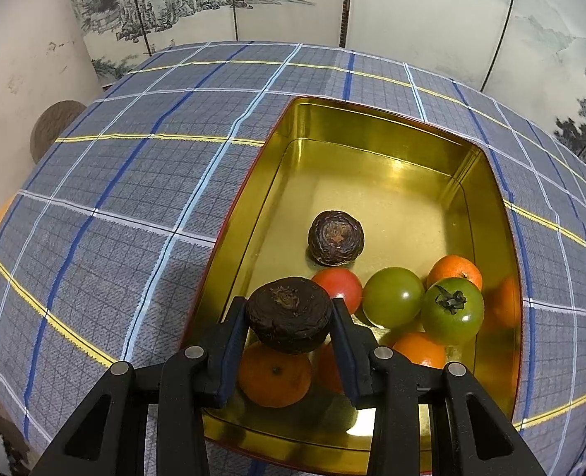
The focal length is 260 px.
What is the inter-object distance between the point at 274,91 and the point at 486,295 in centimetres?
31.2

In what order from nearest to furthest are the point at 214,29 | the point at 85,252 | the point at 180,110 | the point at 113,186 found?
the point at 85,252 → the point at 113,186 → the point at 180,110 → the point at 214,29

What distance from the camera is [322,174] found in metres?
0.21

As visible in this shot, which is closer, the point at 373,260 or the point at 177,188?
the point at 373,260

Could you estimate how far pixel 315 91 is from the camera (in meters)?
0.28

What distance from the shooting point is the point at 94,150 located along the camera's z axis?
0.773 ft

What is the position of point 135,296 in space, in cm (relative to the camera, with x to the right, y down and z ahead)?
(-11.1, 4.1, 15.2)

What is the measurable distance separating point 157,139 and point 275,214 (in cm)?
17.1

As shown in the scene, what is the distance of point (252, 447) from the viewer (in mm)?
107

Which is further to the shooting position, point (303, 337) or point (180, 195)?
point (180, 195)

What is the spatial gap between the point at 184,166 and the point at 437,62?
0.82 metres

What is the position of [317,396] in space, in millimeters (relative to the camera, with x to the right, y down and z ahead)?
(15, 91, 125)

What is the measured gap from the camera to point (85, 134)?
25.9 centimetres

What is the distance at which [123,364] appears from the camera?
0.204 ft

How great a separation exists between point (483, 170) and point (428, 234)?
0.261 ft

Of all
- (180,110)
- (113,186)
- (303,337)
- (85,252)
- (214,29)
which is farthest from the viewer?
(214,29)

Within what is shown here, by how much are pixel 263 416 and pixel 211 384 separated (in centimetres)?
8.0

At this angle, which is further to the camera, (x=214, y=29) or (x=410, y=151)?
(x=214, y=29)

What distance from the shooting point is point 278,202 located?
0.19m

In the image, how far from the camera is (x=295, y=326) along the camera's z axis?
94mm

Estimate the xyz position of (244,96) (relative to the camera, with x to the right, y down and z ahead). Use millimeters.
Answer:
(-59, -175, 276)

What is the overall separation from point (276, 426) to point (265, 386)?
40 millimetres

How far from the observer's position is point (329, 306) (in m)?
0.10
